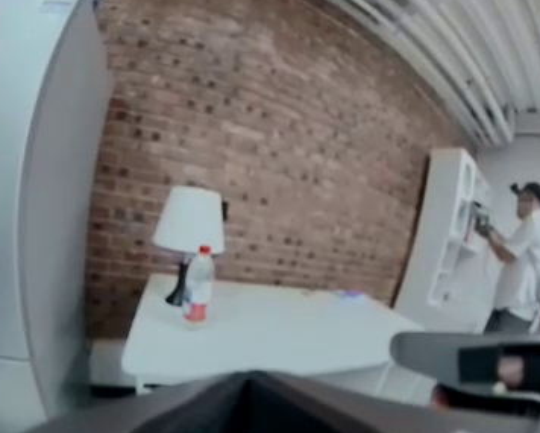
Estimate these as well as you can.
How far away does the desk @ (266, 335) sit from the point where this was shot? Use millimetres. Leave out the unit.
573
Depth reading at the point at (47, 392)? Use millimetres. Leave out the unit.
302
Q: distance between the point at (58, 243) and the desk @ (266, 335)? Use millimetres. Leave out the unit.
619
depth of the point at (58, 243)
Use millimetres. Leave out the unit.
451
